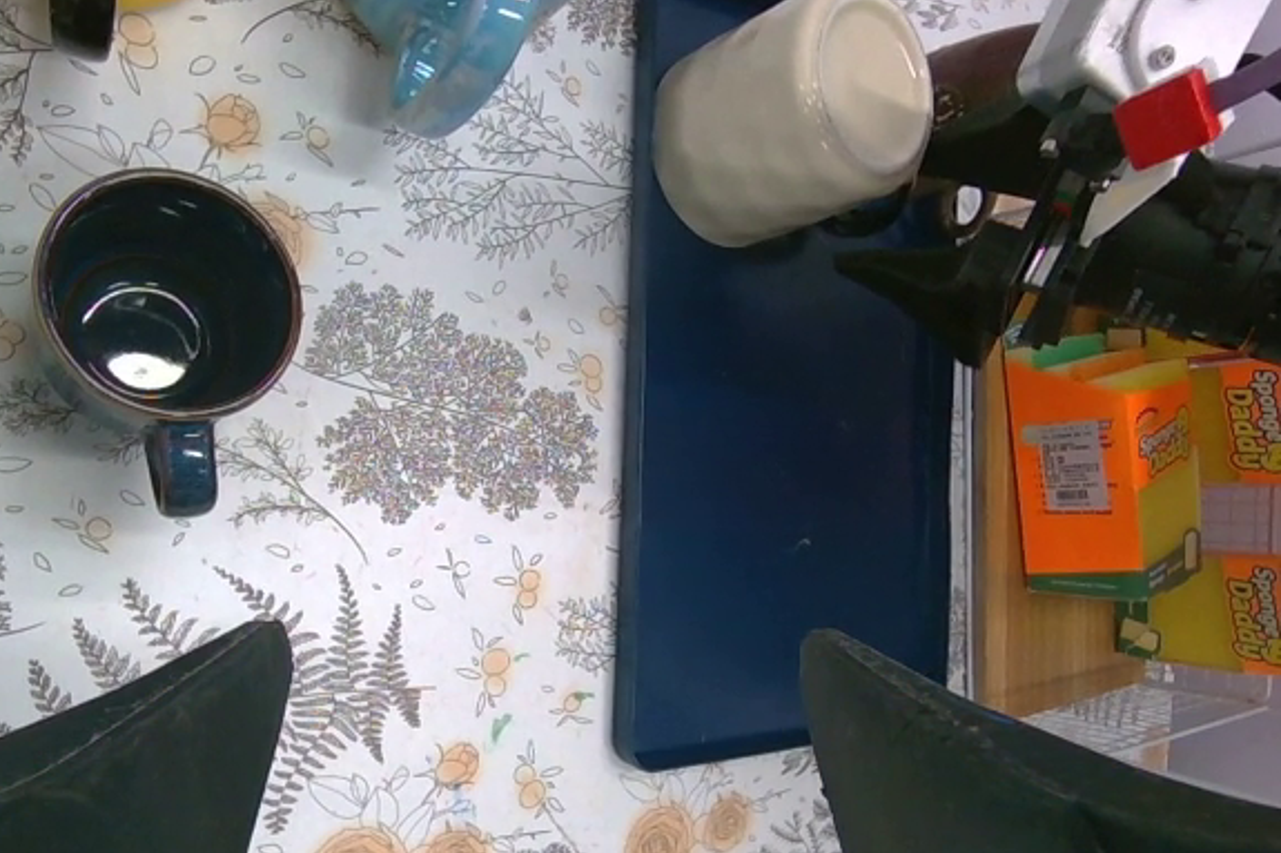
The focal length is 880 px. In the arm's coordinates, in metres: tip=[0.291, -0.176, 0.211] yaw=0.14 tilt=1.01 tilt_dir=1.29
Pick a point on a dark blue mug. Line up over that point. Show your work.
Dark blue mug: pixel (161, 306)
Spot straight below the gripper: (255, 592)
Offset right in the image ≈ -0.034 m
Offset up in the image ≈ 0.095 m
Image right, in the arm's axes = (cos(yaw), sin(yaw)) = (cos(0.14), sin(0.14)) = (0.990, 0.140)
Image up, in the arm's axes = (-sin(yaw), cos(yaw)) = (-0.140, 0.990)
Move = offset right · image right + offset up · image up = -0.034 · (0.990, 0.140) + 0.095 · (-0.140, 0.990) = (-0.047, 0.089) m
Goal = tip + move = (0.291, -0.176) + (-0.047, 0.089) = (0.244, -0.087) m
Distance to move = √((-0.047)² + 0.089²) = 0.101 m
Lined up already (within 0.02 m)? 0.101 ≥ 0.02, so no
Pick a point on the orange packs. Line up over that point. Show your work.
Orange packs: pixel (1081, 457)
Spot straight below the gripper: (255, 592)
Offset right in the image ≈ 0.424 m
Offset up in the image ≈ 0.069 m
Image right, in the arm's axes = (cos(yaw), sin(yaw)) = (cos(0.14), sin(0.14)) = (0.990, 0.140)
Image up, in the arm's axes = (-sin(yaw), cos(yaw)) = (-0.140, 0.990)
Move = offset right · image right + offset up · image up = 0.424 · (0.990, 0.140) + 0.069 · (-0.140, 0.990) = (0.410, 0.128) m
Goal = tip + move = (0.291, -0.176) + (0.410, 0.128) = (0.701, -0.048) m
Distance to move = √(0.410² + 0.128²) = 0.430 m
Lined up already (within 0.02 m)? 0.430 ≥ 0.02, so no
